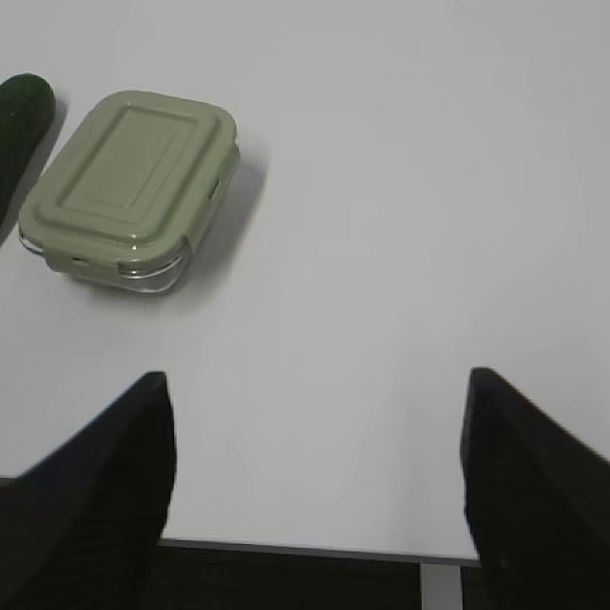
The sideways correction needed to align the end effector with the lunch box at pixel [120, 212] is 10.5 centimetres to the left.
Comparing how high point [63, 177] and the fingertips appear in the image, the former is higher.
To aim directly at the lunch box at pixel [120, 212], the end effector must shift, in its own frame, down.
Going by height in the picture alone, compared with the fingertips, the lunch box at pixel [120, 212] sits higher.
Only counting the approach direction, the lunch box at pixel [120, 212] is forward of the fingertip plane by 23.6 centimetres.
